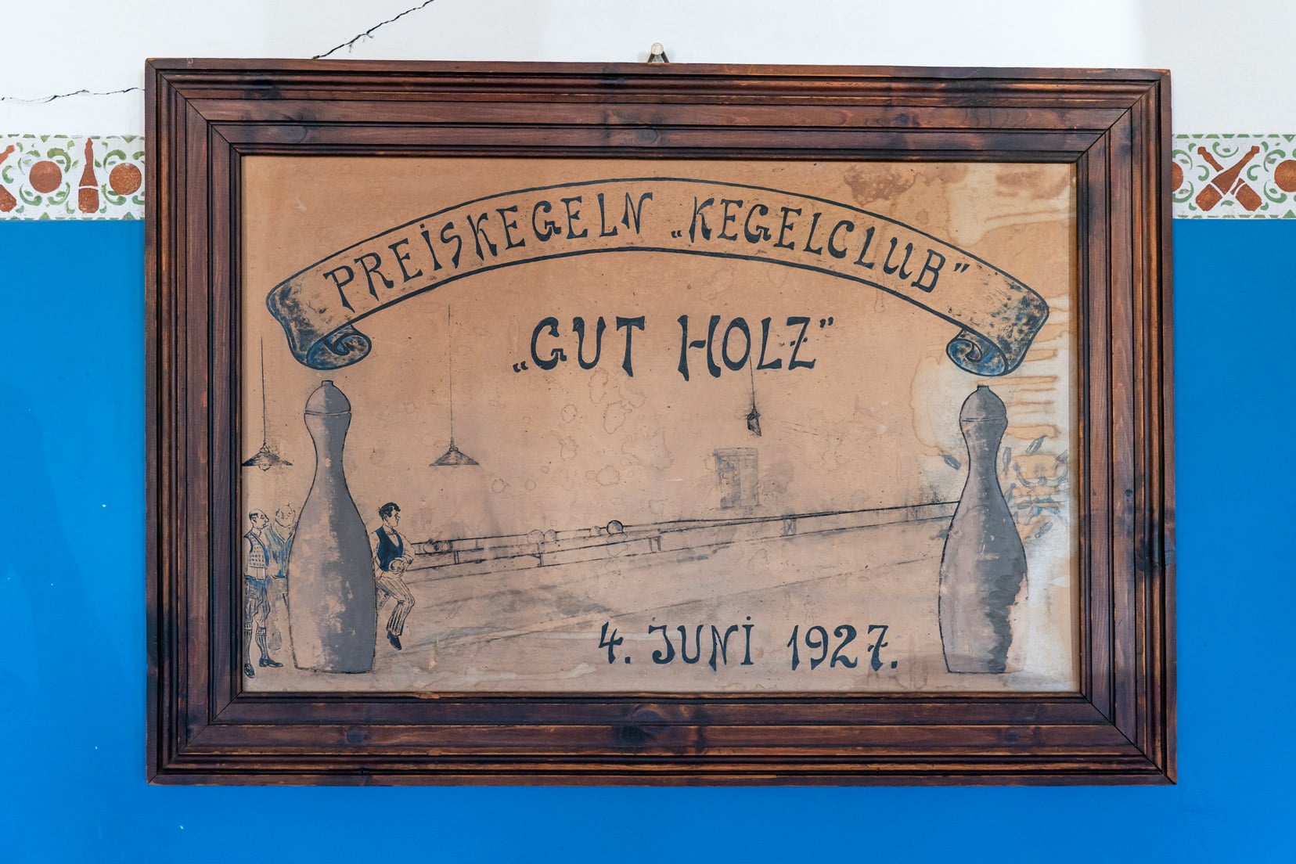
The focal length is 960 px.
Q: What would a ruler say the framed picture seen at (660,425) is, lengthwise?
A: Approximately 0.990m.
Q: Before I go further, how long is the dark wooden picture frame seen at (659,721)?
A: Approximately 0.990m.
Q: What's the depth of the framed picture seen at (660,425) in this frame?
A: Approximately 0.946m.
